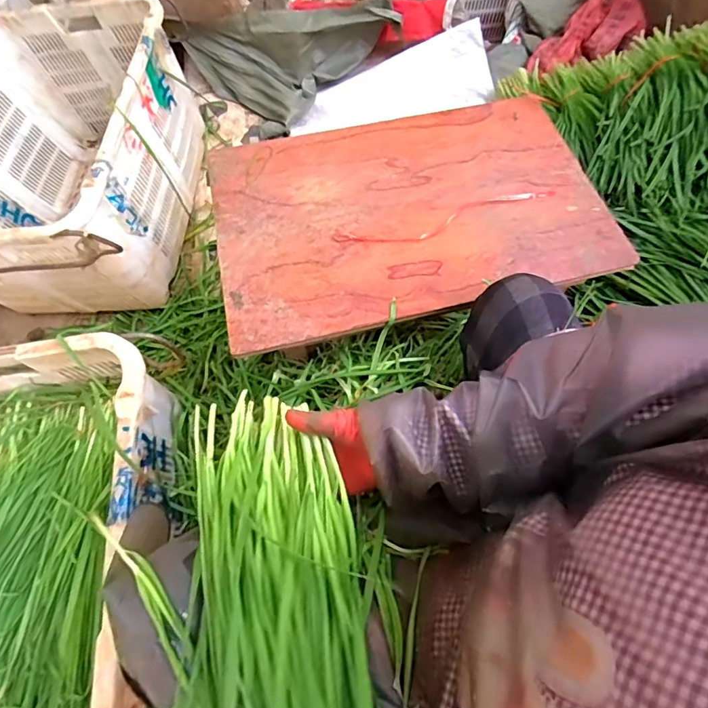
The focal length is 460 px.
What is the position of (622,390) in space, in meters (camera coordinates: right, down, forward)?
(0.194, 0.024, 0.326)

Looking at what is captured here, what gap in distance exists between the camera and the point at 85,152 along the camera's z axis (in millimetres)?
1352

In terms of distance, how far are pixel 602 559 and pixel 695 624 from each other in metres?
0.056

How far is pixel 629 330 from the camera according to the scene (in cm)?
33.3

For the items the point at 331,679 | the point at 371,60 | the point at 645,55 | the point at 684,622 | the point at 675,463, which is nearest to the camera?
the point at 684,622

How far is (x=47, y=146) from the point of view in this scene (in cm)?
124.6

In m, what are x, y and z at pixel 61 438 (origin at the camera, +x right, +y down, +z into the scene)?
(-0.443, 0.123, 0.718)

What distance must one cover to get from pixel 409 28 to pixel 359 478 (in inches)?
51.12

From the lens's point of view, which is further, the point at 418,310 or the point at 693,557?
the point at 418,310

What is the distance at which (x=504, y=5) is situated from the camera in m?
1.251

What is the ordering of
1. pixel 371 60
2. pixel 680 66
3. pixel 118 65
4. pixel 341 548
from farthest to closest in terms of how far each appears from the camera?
pixel 371 60
pixel 118 65
pixel 680 66
pixel 341 548

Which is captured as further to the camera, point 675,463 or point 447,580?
point 447,580

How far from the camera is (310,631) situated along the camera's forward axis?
1.104 feet

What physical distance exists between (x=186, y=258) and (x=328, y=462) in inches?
34.70

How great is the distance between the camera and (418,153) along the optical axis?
2.418ft

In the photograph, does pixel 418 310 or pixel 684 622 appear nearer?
pixel 684 622

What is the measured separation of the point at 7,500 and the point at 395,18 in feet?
4.544

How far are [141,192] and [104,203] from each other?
0.132 meters

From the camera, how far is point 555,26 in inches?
47.37

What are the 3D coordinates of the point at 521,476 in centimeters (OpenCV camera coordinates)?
(14.6, 10.4, 40.4)

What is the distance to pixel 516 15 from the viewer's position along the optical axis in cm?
122.9

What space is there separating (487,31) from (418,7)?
304 millimetres

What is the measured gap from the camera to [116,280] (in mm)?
924
